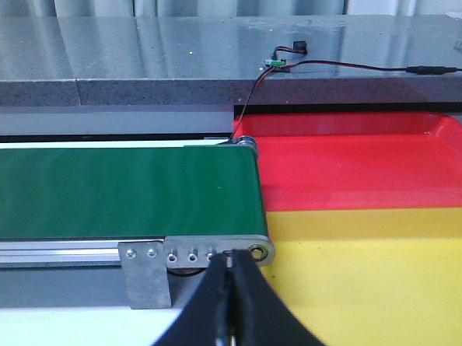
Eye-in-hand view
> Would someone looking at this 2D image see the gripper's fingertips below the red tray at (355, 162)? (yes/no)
yes
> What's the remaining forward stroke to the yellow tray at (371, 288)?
~17.6 cm
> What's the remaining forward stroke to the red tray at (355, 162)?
~39.4 cm
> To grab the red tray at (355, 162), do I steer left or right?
right
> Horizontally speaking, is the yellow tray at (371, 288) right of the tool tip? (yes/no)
yes
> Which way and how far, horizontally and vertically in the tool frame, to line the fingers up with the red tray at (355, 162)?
16.5 cm right, then 9.1 cm down
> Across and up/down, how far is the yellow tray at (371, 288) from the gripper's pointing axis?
11.7 cm right, then 13.1 cm down
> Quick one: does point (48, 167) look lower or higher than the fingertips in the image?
higher
